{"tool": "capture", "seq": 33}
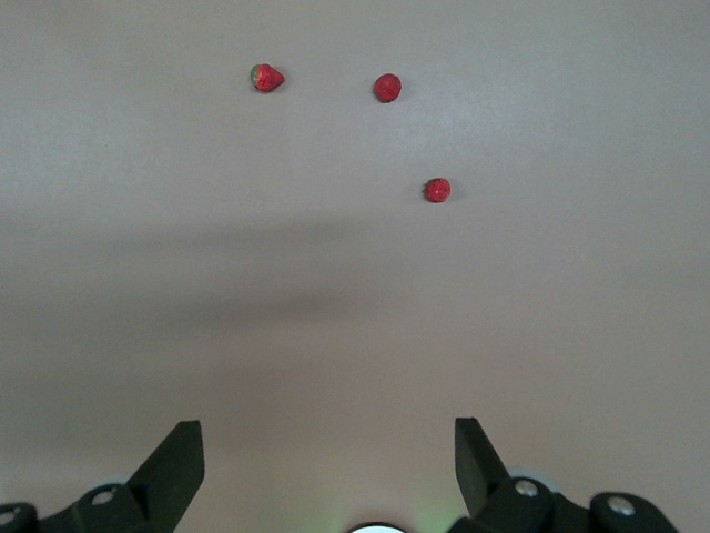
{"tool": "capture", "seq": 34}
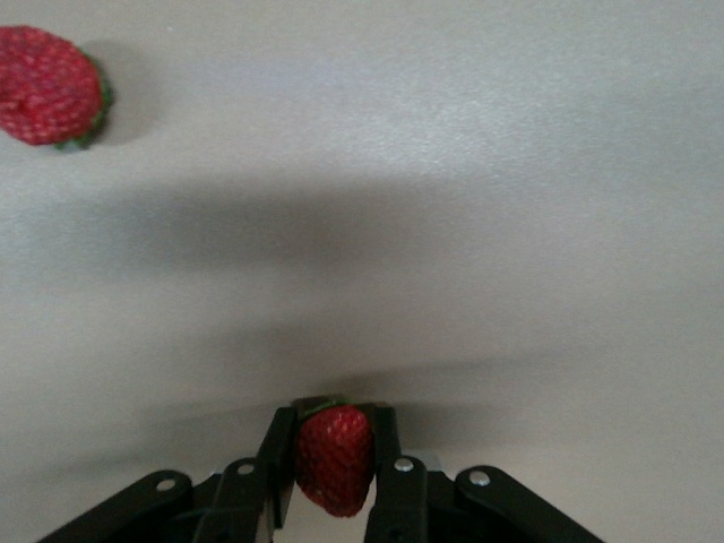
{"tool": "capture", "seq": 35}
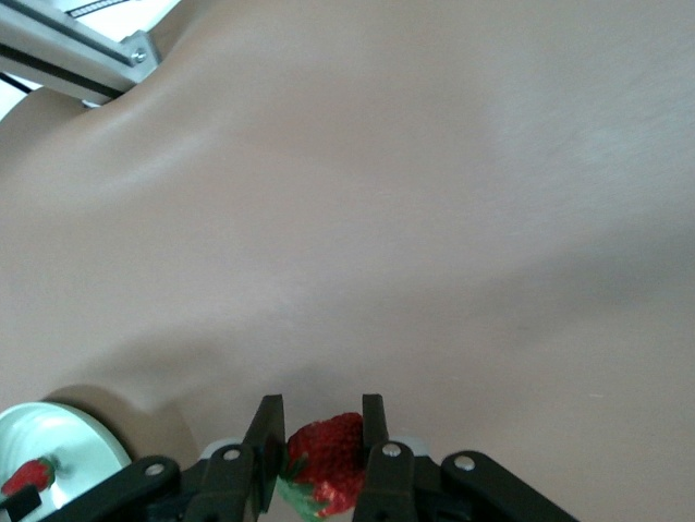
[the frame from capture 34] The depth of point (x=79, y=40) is 13.3 cm.
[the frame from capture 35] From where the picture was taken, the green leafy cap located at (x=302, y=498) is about 13.8 cm away.
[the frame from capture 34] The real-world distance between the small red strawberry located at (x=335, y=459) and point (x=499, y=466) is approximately 7.1 cm.
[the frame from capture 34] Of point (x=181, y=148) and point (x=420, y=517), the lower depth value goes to point (x=420, y=517).
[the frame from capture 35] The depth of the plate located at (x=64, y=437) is 37.1 cm.
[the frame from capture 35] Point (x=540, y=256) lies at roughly 26.1 cm from the camera.
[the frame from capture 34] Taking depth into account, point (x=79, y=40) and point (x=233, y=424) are 13.7 cm apart.
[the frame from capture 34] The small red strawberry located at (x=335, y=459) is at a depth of 13.3 cm.
